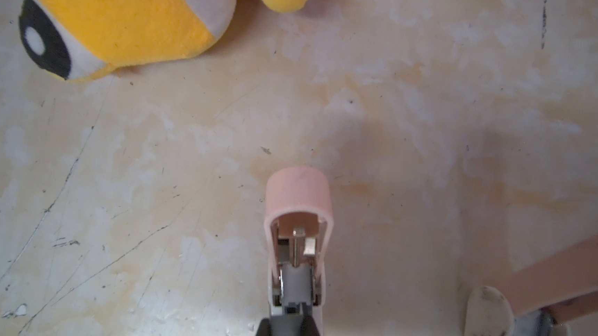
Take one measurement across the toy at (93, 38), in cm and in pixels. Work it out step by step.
Physical span ≈ 8.9 cm
Opposite edges: (21, 38), (219, 38)
Apparent span = 219 - 21 = 198 px
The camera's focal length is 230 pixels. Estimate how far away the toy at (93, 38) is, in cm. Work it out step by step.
Depth = focal length × physical span / apparent span = 230 × 8.9 / 198 = 10.3 cm
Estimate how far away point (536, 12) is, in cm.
14.1
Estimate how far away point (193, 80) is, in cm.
14.4
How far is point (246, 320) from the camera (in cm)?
13.4
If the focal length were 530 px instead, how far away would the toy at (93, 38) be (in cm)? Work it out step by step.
Depth = focal length × physical span / apparent span = 530 × 8.9 / 198 = 23.8 cm
